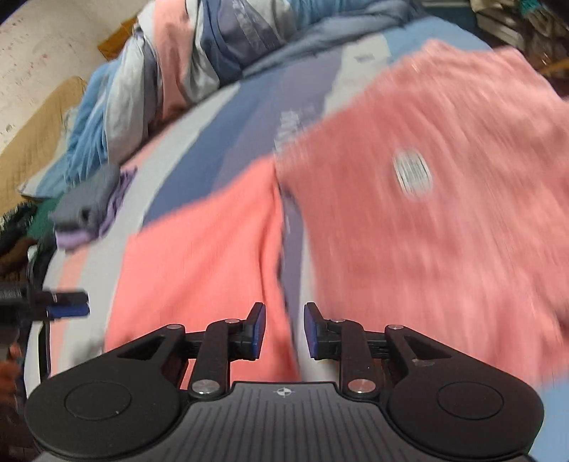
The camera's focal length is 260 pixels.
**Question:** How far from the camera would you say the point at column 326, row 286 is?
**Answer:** Roughly 16.7 cm

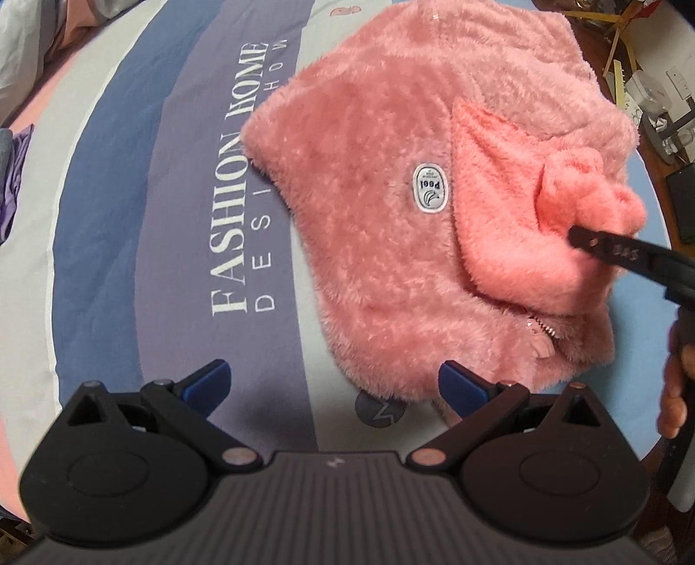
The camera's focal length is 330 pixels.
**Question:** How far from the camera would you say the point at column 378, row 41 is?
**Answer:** Roughly 24.7 cm

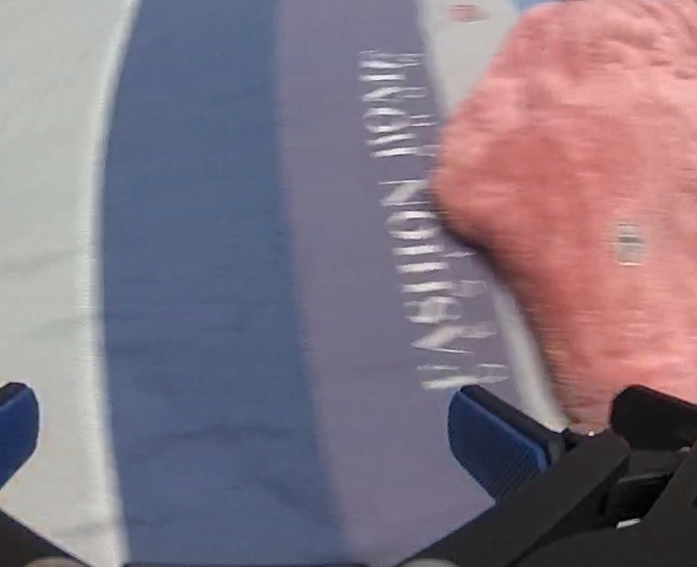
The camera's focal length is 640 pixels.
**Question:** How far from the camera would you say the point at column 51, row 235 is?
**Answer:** Roughly 48.8 cm

